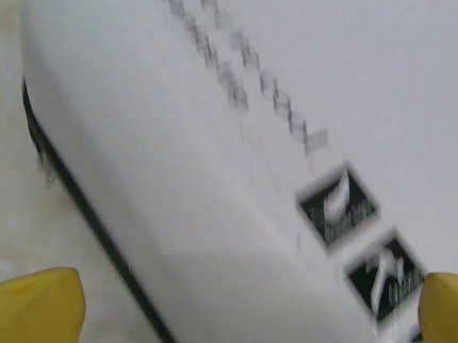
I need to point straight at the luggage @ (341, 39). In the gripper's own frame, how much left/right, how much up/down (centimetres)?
4 centimetres right / 3 centimetres up

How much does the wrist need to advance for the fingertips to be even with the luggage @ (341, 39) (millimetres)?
111 millimetres

